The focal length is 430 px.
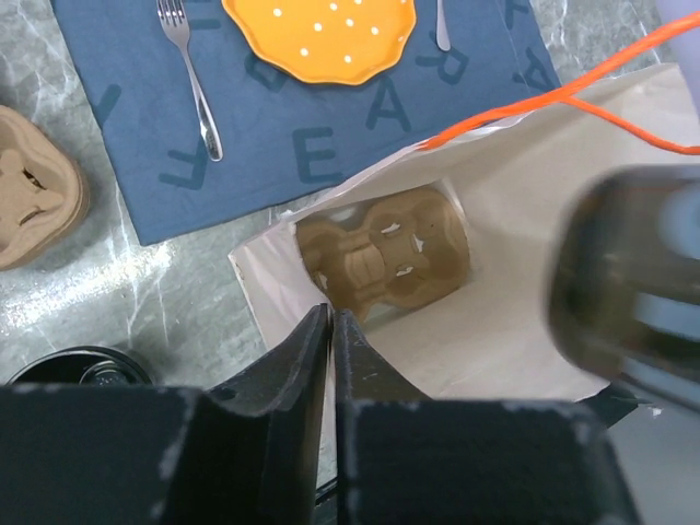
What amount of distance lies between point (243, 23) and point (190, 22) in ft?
0.159

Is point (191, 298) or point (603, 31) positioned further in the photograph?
point (603, 31)

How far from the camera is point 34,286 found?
0.350 metres

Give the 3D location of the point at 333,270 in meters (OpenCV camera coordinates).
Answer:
(-0.015, 0.005, 0.401)

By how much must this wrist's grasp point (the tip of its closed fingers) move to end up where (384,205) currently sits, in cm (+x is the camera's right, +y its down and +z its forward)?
(4.0, -7.5, 26.1)

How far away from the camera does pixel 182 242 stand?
1.265ft

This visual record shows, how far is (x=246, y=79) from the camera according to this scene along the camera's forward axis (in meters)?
0.405

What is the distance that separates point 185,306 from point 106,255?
0.259 feet

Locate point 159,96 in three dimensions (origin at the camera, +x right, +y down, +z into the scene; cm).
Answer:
(-16.9, -15.0, 37.8)

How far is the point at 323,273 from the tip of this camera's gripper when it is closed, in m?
0.254

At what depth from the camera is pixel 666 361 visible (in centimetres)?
10.4

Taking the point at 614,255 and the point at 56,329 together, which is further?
the point at 56,329

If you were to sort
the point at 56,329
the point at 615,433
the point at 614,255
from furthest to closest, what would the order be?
1. the point at 615,433
2. the point at 56,329
3. the point at 614,255

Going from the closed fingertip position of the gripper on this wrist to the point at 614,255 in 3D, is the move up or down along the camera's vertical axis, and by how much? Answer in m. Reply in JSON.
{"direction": "up", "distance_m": 0.020}

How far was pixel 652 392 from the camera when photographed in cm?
11.4

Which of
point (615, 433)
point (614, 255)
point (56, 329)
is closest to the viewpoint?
point (614, 255)

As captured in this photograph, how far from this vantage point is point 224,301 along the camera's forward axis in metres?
0.394

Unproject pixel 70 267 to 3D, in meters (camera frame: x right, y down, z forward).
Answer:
(-0.235, 0.002, 0.358)

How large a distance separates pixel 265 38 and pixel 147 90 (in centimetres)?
12.0

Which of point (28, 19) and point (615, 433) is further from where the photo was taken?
point (615, 433)

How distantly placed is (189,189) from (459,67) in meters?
0.323

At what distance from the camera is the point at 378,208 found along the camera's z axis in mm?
409

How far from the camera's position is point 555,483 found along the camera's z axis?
30 mm

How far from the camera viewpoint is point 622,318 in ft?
0.359

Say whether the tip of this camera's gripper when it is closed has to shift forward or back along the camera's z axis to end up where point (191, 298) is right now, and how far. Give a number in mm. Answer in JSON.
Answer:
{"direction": "forward", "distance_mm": 237}

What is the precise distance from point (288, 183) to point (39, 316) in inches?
9.44

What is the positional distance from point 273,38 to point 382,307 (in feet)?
0.921
